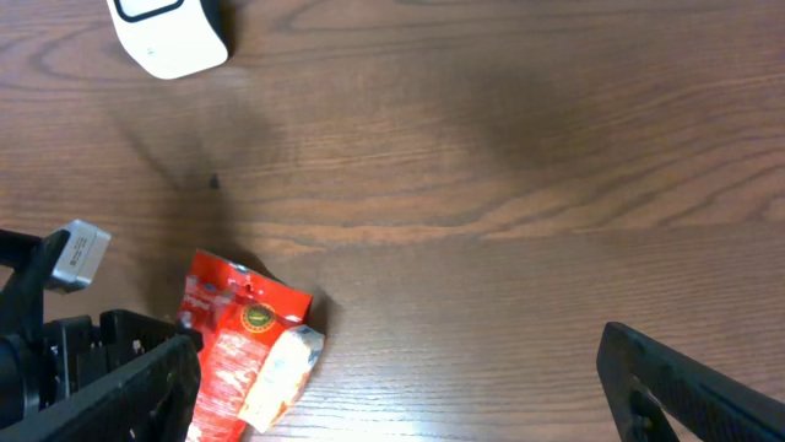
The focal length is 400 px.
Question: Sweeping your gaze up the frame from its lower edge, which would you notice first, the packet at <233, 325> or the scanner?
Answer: the packet

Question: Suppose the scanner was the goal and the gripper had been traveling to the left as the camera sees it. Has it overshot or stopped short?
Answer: stopped short

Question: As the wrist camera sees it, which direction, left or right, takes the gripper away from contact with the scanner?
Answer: right

